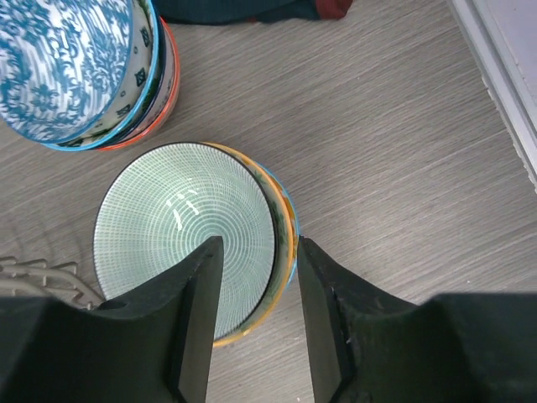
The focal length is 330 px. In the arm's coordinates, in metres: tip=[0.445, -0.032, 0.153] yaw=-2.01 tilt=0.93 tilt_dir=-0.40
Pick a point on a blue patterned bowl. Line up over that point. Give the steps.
Blue patterned bowl: at (65, 48)
Going straight down, the gripper lands at: (262, 242)
Offset right in the image ≈ -0.144 m
Offset up in the image ≈ 0.135 m
Image right, in the arm's axes = (cos(yaw), sin(yaw)) = (cos(-2.01), sin(-2.01)) = (-0.425, -0.905)
Image up, in the arm's axes = (-sin(yaw), cos(yaw)) = (0.905, -0.425)
Move = offset right × image right + offset up × image up = -0.144 × (-0.425, -0.905) + 0.135 × (0.905, -0.425) = (0.183, 0.073) m
New position = tip + move = (0.445, -0.032) + (0.183, 0.073) = (0.628, 0.041) m
Length of the move = √(0.183² + 0.073²) = 0.197 m
Lined up before moving (within 0.02 m)? 0.197 ≥ 0.02, so no
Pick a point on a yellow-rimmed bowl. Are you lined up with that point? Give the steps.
Yellow-rimmed bowl: at (282, 269)
Going straight down, the gripper lands at: (262, 242)
Offset right in the image ≈ 0.010 m
Offset up in the image ≈ -0.014 m
Image right, in the arm's axes = (cos(yaw), sin(yaw)) = (cos(-2.01), sin(-2.01)) = (-0.425, -0.905)
Image up, in the arm's axes = (-sin(yaw), cos(yaw)) = (0.905, -0.425)
Move = offset right × image right + offset up × image up = 0.010 × (-0.425, -0.905) + (-0.014) × (0.905, -0.425) = (-0.017, -0.003) m
New position = tip + move = (0.445, -0.032) + (-0.017, -0.003) = (0.428, -0.035) m
Length of the move = √((-0.017)² + (-0.003)²) = 0.017 m
Lined up (within 0.02 m)? 0.017 < 0.02, so yes
